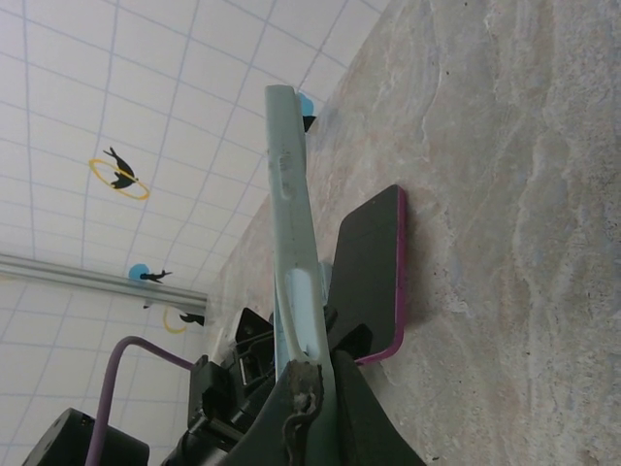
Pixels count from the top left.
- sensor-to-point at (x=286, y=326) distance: 9cm
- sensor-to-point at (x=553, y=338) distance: 18cm
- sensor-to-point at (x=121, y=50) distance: 48cm
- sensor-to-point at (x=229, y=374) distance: 25cm
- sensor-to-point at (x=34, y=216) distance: 71cm
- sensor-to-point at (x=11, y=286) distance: 78cm
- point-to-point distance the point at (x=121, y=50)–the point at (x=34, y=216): 41cm
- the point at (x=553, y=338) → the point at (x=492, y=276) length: 5cm
